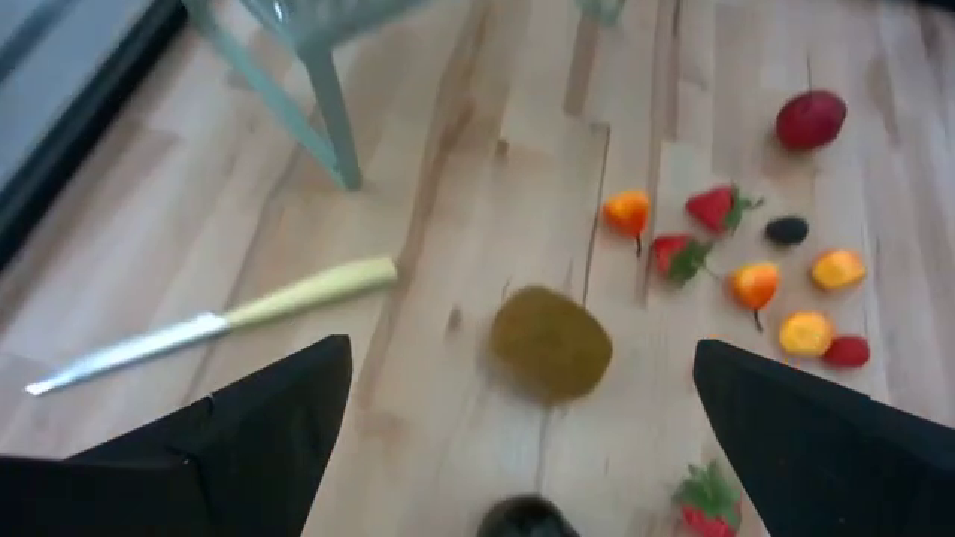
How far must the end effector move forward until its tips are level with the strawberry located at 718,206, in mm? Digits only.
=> 253
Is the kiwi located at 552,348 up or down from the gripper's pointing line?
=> down
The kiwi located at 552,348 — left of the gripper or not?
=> no
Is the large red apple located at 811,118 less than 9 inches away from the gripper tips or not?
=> no
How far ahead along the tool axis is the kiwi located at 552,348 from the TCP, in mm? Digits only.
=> 141
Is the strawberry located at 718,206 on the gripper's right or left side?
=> right
